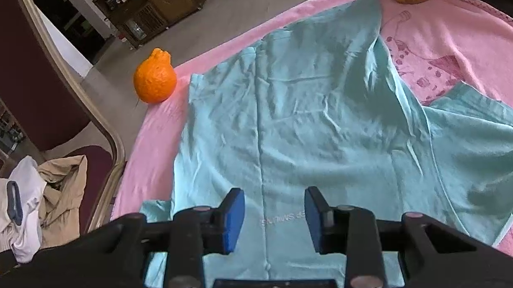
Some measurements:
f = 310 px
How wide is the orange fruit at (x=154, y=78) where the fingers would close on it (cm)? 10.2cm
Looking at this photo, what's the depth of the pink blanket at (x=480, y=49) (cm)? 32.0cm
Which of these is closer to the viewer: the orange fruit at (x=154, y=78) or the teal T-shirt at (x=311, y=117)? the teal T-shirt
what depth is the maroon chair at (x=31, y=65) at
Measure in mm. 541mm
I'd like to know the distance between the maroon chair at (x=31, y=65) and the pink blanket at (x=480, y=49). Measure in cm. 84.2cm
